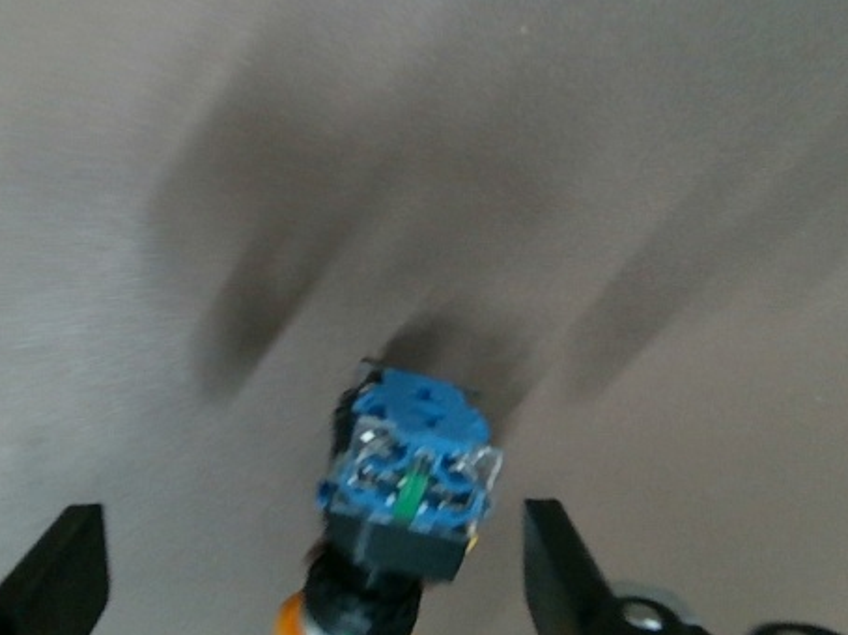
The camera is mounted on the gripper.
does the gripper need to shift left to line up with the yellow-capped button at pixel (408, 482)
no
